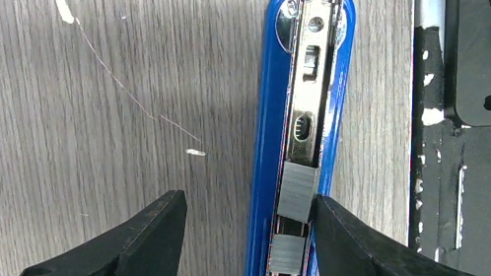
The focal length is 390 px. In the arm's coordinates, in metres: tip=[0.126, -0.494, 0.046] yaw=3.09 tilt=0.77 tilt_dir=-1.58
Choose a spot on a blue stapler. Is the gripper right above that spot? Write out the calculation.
Blue stapler: pixel (310, 17)
Where the gripper would land: (249, 189)
Offset right in the image ≈ 0.023 m
Offset up in the image ≈ 0.068 m
Image right, in the arm's axes = (cos(yaw), sin(yaw)) = (cos(3.09), sin(3.09)) = (-0.999, 0.052)
Image up, in the arm's axes = (-sin(yaw), cos(yaw)) = (-0.052, -0.999)
Move = offset right × image right + offset up × image up = 0.023 × (-0.999, 0.052) + 0.068 × (-0.052, -0.999) = (-0.027, -0.067) m
Goal = tip + move = (0.126, -0.494) + (-0.027, -0.067) = (0.099, -0.561) m
Length of the move = √((-0.027)² + (-0.067)²) = 0.072 m
Lined up (within 0.02 m)? 0.072 ≥ 0.02, so no
